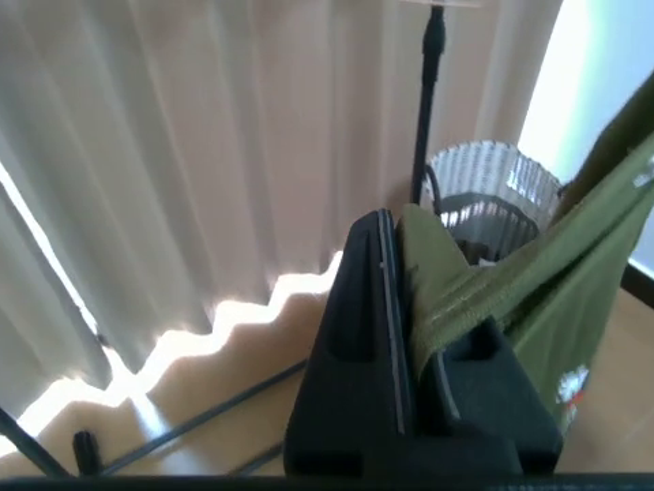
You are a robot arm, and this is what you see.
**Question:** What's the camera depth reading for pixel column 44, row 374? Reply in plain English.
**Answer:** I'd say 101.5 cm.

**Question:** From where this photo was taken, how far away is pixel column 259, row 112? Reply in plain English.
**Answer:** Depth: 91.4 cm.

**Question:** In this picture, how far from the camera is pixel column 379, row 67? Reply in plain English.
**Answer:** Roughly 98.7 cm from the viewpoint.

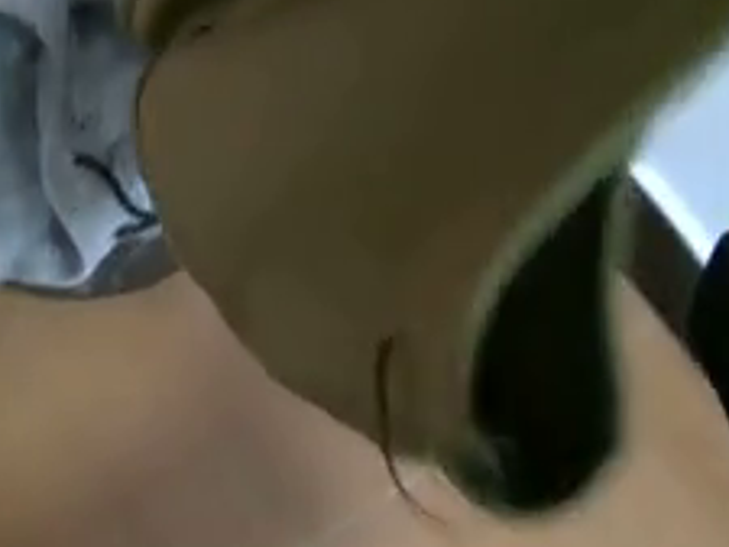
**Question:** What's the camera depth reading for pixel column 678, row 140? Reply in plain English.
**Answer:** I'd say 115.5 cm.

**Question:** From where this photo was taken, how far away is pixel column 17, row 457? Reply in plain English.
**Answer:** Depth: 81.6 cm.

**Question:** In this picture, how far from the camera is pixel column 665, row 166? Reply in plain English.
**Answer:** Roughly 117.1 cm from the viewpoint.

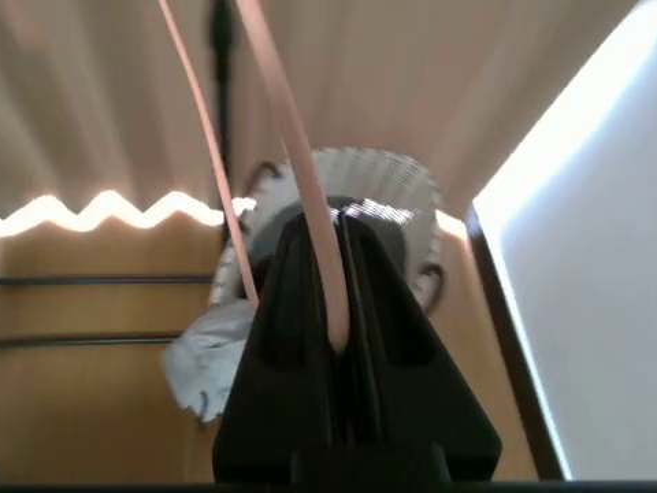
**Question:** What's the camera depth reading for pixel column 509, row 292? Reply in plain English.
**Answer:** I'd say 116.3 cm.

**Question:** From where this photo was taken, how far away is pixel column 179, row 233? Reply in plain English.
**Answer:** Depth: 111.7 cm.

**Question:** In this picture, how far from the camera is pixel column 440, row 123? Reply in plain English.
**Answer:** Roughly 108.8 cm from the viewpoint.

